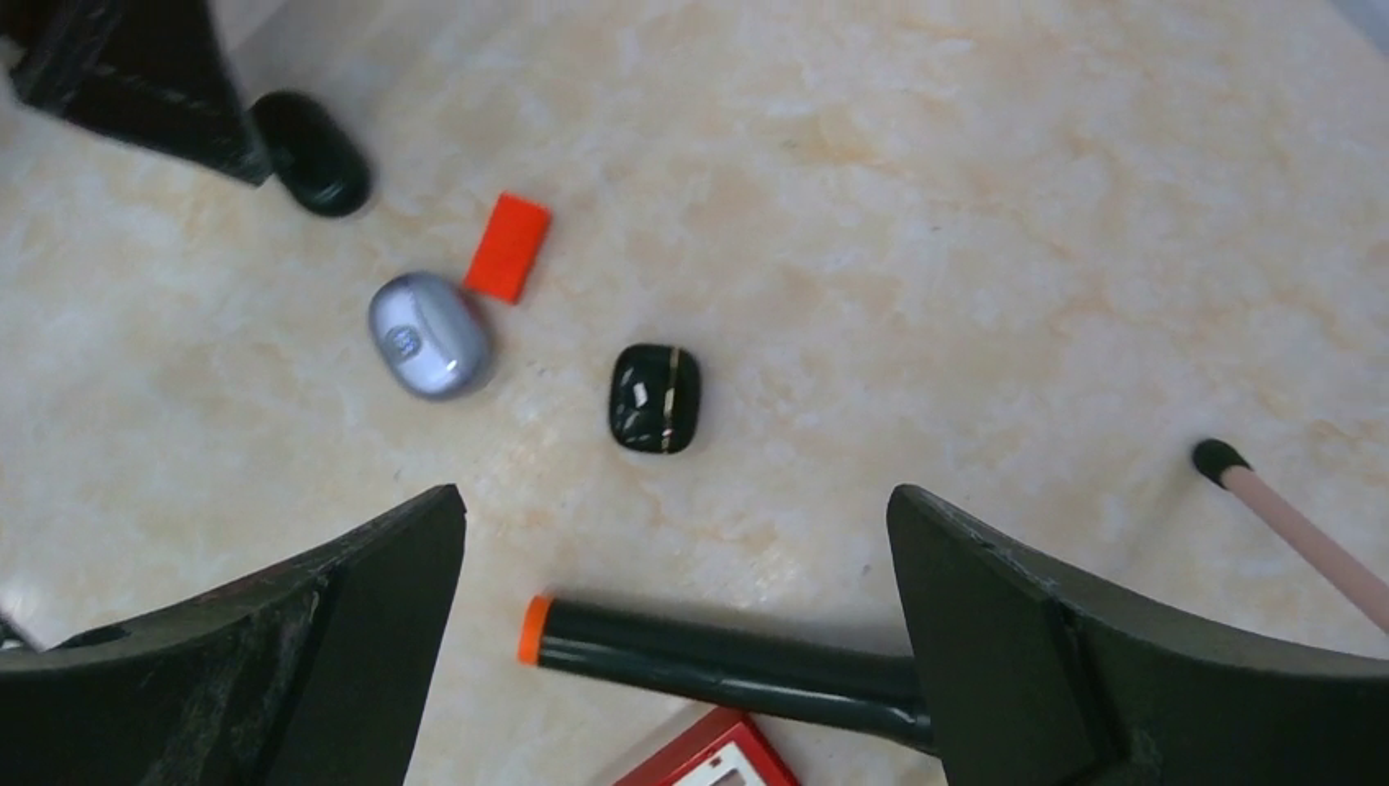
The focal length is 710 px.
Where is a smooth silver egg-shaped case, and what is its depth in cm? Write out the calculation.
Pixel: (431, 343)
Opposite edges: (399, 278), (457, 393)
Size in pixels = √((457 − 399)² + (393 − 278)²) = 129 px
Actual size ≈ 6.1 cm
Depth = focal length × actual size / size in pixels = 710 × 6.1 / 129 = 33.6 cm
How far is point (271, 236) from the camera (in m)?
0.352
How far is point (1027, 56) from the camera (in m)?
0.374
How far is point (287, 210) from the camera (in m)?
0.352
